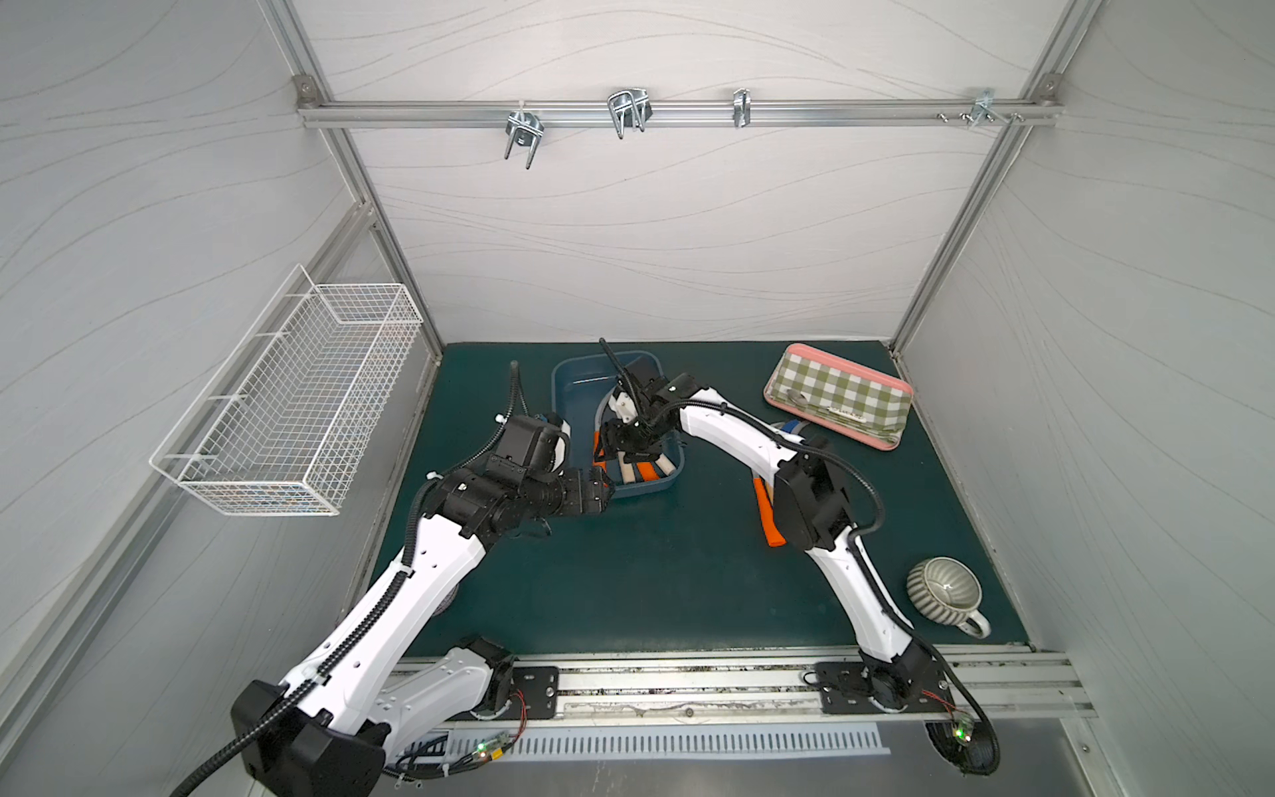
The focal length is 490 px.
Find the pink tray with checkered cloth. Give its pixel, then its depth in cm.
(844, 395), 113.2 cm
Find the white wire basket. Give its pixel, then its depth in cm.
(282, 424), 69.0 cm
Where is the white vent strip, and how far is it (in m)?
(528, 742), 0.712 m
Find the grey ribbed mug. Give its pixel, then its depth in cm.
(946, 589), 84.9 cm
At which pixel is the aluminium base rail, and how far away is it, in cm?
(844, 685), 75.1 cm
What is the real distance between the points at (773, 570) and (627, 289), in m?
0.679
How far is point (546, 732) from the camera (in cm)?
72.1
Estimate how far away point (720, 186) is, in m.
0.951
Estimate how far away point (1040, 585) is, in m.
0.835
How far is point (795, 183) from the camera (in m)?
0.947
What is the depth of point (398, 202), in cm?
96.2
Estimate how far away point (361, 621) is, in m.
0.415
